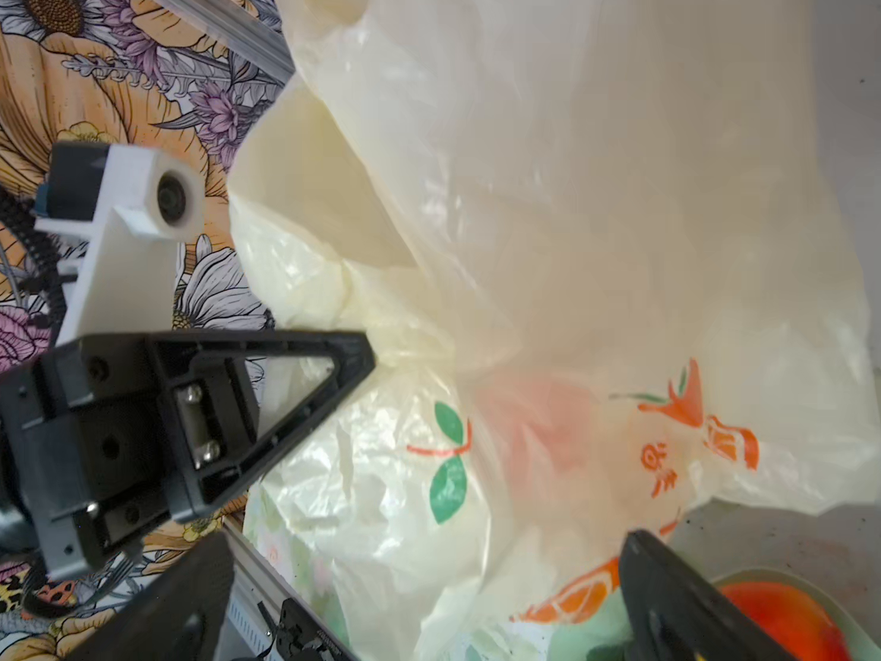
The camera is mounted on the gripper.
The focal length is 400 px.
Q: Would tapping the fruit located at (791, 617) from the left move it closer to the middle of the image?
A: no
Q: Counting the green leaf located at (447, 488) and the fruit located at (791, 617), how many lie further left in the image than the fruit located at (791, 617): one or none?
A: one
